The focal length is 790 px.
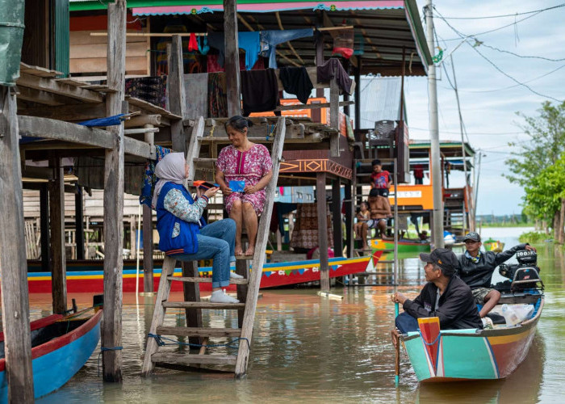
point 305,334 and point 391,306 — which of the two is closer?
point 305,334

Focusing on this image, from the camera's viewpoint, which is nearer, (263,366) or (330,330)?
(263,366)

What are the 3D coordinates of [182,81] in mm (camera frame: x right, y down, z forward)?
(-1247, -1498, 9852)

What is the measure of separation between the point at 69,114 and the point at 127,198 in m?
14.0

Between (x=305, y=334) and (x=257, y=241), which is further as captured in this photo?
(x=305, y=334)

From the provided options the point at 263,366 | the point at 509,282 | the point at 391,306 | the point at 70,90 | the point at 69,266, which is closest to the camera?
the point at 70,90

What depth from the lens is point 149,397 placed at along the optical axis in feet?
24.3

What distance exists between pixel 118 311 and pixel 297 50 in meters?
12.5

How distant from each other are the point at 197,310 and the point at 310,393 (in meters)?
2.93

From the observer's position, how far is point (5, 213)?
20.4ft

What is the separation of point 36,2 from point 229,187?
359 centimetres

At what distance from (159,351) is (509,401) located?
3610 millimetres

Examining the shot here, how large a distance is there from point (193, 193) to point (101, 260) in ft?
27.5

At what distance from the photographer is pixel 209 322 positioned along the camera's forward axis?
13148 mm

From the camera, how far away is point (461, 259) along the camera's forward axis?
33.2 ft

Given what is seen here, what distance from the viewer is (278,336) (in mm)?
11391

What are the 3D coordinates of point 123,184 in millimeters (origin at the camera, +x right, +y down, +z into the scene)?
(-1624, -177, 8086)

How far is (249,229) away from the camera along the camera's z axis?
8.82 m

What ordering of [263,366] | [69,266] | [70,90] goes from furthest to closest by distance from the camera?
[69,266], [263,366], [70,90]

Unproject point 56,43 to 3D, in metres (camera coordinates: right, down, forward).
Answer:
(-2.86, -2.01, 10.08)

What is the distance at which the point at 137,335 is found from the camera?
11.6 metres

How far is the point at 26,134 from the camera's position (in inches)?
262

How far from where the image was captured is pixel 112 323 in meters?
7.86
